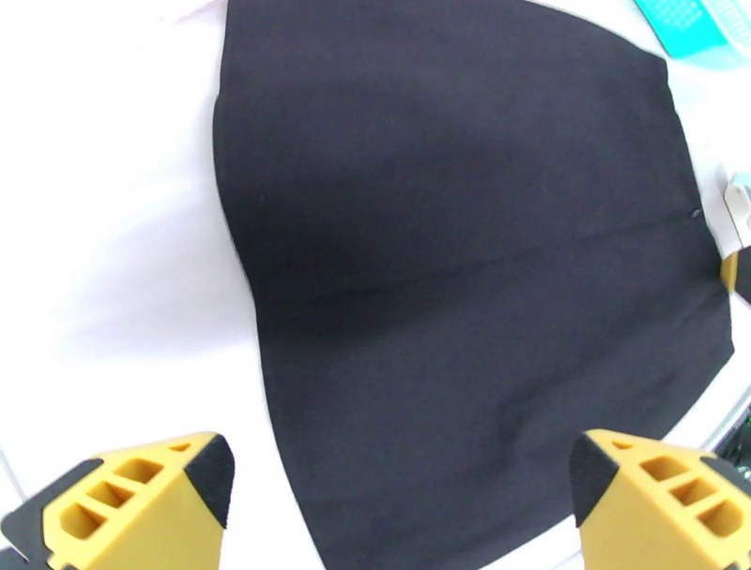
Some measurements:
Aligning with the black garment @ (457, 185). Lateral correction? Vertical correction?
1) right: 4.0 centimeters, up: 2.4 centimeters
2) left: 4.0 centimeters, down: 2.4 centimeters
3) right: 4.0 centimeters, down: 2.4 centimeters
4) left: 4.0 centimeters, up: 2.4 centimeters
1

Teleop check — nudging the hand 40 centimeters forward, would it still be short of the black garment @ (457, 185)?
1) No
2) Yes
1

